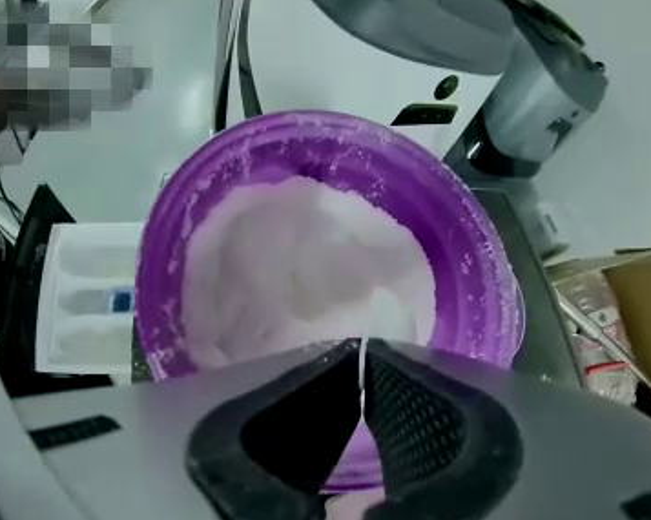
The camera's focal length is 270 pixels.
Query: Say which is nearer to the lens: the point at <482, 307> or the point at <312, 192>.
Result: point at <482, 307>
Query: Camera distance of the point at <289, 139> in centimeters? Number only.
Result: 13.7
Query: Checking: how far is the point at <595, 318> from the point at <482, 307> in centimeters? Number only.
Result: 75.4
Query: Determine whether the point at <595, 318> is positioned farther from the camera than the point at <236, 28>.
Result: Yes
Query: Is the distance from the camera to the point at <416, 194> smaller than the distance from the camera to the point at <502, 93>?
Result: Yes
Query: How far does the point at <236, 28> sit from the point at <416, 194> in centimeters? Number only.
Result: 55.7
